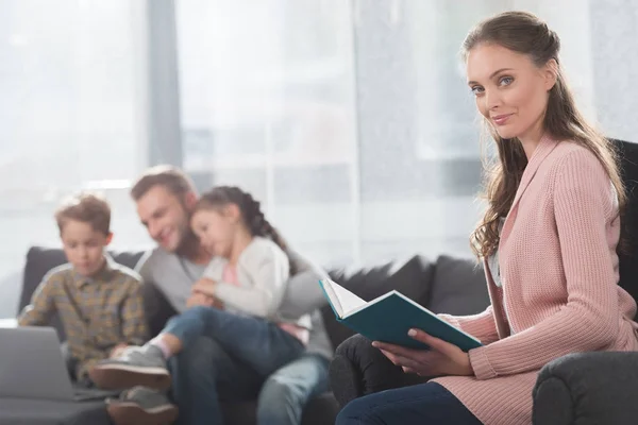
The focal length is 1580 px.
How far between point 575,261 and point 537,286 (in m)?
0.16

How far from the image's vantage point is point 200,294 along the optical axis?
4901 millimetres

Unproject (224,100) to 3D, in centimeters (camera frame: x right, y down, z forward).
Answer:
(-35, -42, 585)

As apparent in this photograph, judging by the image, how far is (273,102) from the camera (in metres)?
5.83

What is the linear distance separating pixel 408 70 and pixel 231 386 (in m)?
1.56

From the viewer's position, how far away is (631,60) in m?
4.76

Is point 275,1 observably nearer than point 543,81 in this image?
No

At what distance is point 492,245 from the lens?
3211mm

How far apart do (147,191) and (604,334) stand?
2753 millimetres

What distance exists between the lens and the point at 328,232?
19.1 feet

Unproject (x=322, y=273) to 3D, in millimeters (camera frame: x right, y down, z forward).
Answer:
(12, 191, 4939)

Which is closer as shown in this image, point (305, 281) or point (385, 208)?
point (305, 281)

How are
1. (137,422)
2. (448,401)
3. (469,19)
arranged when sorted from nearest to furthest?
(448,401)
(137,422)
(469,19)

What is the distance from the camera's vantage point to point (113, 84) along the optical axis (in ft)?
19.5

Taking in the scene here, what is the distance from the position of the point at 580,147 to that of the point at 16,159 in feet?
11.6

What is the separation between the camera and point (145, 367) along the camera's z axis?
451 cm

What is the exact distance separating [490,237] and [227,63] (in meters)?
2.81

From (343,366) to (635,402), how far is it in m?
1.05

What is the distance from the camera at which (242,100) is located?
5845 mm

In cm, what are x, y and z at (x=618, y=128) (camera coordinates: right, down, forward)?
(90, -26, 476)

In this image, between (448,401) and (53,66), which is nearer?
(448,401)

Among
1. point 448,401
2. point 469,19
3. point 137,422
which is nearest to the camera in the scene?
point 448,401

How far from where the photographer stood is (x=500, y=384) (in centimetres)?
274
